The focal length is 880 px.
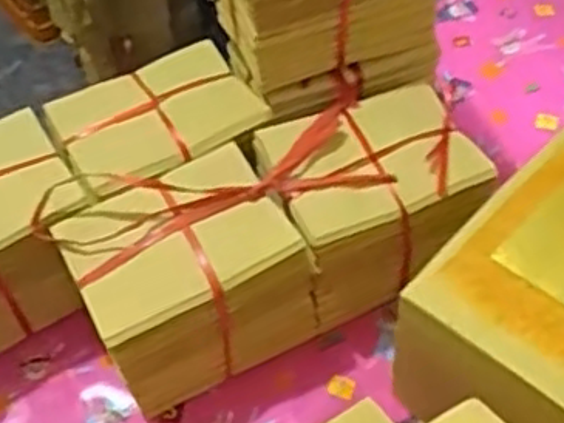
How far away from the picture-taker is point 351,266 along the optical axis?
696mm

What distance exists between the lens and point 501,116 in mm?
898

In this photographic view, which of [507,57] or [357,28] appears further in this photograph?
[507,57]

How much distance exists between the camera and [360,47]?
0.733 metres

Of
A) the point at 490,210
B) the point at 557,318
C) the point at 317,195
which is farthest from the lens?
the point at 317,195

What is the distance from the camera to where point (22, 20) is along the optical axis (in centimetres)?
207.5

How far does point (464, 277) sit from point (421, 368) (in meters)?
0.068

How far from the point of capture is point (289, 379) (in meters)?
0.729

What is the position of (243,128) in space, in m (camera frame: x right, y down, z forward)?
(-0.032, -0.068, 0.722)

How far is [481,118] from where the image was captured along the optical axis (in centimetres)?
90.1

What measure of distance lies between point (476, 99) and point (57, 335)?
0.479 m

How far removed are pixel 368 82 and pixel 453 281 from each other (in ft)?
0.797

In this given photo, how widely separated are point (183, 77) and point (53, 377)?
281mm

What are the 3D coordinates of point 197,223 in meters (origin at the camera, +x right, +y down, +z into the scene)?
(-0.065, 0.009, 0.670)

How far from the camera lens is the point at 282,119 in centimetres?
73.5

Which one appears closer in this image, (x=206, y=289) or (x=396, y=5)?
(x=206, y=289)

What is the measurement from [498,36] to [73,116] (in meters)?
0.477

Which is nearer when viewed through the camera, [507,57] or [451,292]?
[451,292]

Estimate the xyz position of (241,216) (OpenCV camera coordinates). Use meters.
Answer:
(-0.031, 0.004, 0.677)

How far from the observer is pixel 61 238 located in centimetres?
67.1

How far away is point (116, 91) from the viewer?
2.470 feet

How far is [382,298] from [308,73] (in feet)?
0.668

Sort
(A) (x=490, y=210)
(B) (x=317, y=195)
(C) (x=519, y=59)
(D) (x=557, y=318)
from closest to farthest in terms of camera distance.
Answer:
(D) (x=557, y=318) → (A) (x=490, y=210) → (B) (x=317, y=195) → (C) (x=519, y=59)
